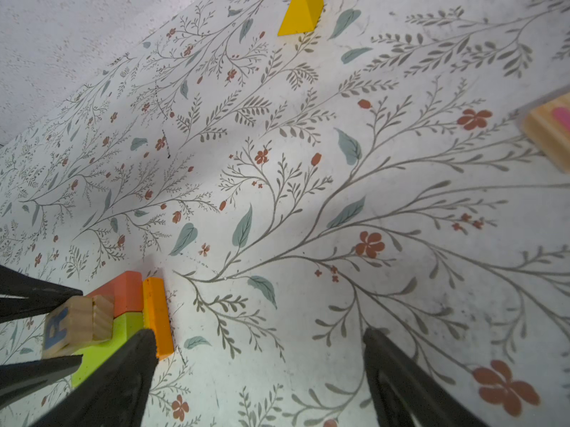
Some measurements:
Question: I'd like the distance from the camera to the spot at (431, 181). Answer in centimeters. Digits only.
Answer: 14.8

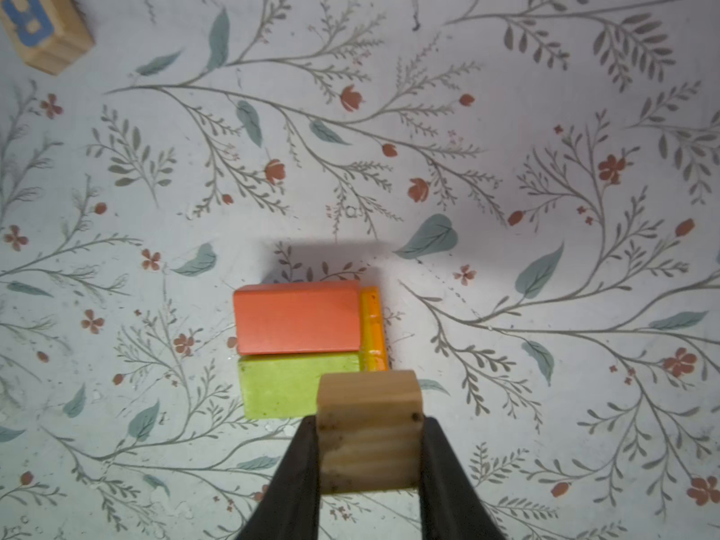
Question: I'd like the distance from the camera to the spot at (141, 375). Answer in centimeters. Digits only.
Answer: 19.2

